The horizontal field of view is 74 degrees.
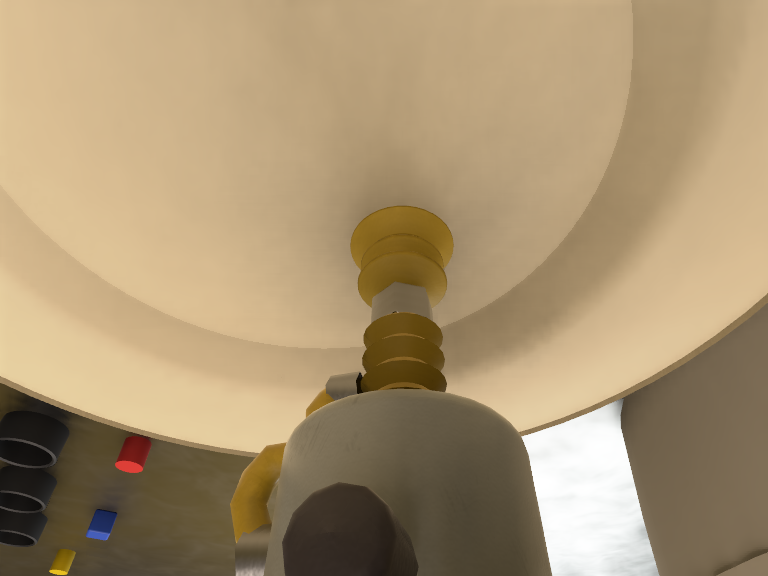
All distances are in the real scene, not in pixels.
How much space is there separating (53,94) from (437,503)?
0.102m

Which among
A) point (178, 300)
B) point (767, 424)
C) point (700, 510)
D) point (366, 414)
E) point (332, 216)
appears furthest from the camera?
point (700, 510)

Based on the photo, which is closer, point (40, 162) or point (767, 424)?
point (40, 162)

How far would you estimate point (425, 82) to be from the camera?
9.5 cm

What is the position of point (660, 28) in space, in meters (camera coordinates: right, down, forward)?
(0.046, -0.043, 0.085)

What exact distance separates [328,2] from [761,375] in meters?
0.373

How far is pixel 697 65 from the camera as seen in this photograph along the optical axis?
0.280ft

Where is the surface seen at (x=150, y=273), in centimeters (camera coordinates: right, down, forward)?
(-6.0, -0.4, 13.1)

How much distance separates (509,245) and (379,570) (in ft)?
0.293

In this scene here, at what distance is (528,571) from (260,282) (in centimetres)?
9.4

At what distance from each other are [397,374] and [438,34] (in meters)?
0.060

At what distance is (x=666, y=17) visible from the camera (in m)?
0.083

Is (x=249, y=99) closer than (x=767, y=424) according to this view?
Yes

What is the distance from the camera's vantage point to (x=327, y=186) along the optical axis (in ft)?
0.367

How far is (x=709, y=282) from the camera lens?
0.373 ft

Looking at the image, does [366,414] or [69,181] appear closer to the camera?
[366,414]

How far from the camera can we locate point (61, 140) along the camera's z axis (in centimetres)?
10.5

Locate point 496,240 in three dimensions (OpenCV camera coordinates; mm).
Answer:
(27, -11, 121)

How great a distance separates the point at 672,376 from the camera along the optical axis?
16.01 inches

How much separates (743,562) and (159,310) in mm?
366

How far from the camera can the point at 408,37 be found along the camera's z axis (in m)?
0.090

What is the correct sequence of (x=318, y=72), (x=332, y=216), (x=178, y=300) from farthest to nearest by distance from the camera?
(x=178, y=300) > (x=332, y=216) > (x=318, y=72)

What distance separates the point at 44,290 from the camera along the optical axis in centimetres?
12.6
